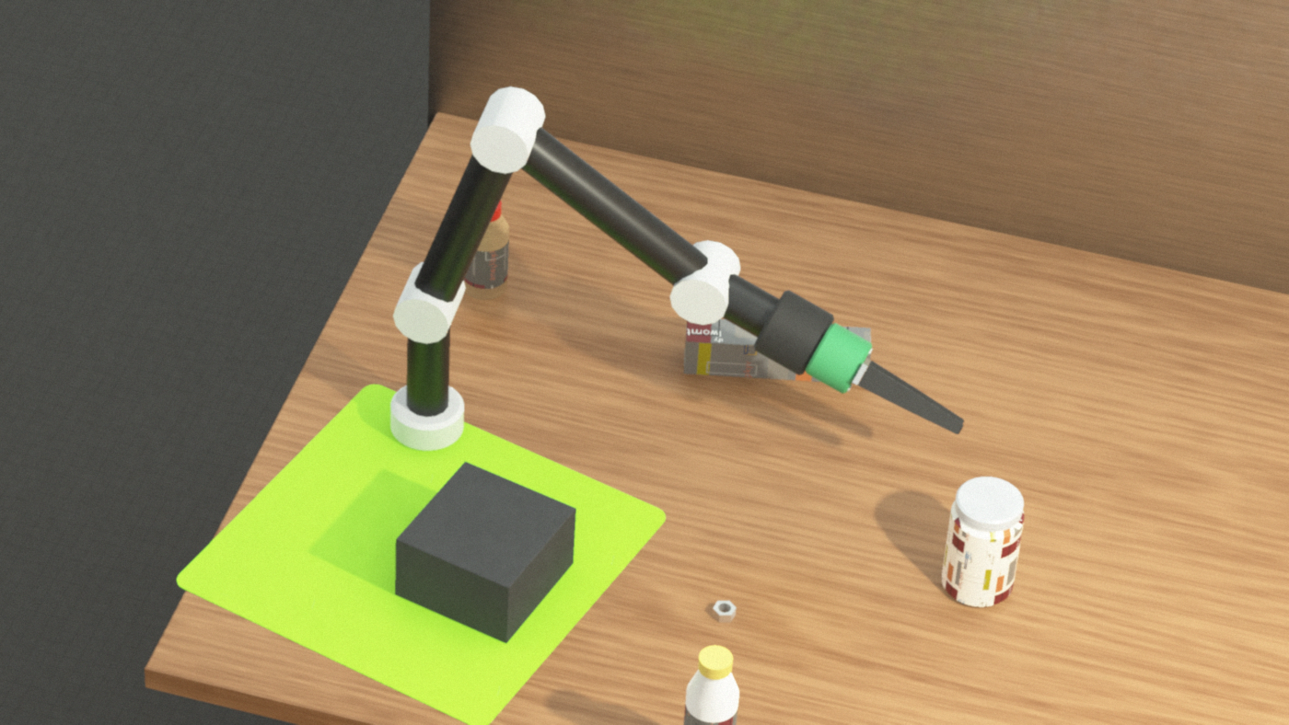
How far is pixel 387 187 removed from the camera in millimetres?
5359

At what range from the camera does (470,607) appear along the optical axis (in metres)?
3.686

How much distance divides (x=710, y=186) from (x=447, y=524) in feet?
2.207

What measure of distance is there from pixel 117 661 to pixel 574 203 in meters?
1.256

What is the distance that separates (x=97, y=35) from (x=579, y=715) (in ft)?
7.299

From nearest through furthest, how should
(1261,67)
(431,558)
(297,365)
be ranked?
(431,558) < (1261,67) < (297,365)

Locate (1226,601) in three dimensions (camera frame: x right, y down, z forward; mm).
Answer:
(562, 230, 3785)

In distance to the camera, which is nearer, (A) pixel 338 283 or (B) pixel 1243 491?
(B) pixel 1243 491

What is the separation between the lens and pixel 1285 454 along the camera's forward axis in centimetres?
394.6

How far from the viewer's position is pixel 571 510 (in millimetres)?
3723

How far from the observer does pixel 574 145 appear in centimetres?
425.9

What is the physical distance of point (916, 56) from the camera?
13.339ft

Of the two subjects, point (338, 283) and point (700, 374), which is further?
point (338, 283)

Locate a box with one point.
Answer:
(485, 551)

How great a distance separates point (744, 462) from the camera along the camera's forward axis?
3.897 m

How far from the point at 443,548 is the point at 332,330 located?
417 millimetres

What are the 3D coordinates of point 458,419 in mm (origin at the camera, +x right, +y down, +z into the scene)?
(-184, 56, 3875)

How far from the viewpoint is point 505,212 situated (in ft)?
13.672

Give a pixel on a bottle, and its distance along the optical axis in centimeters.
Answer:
(713, 690), 349.5 centimeters
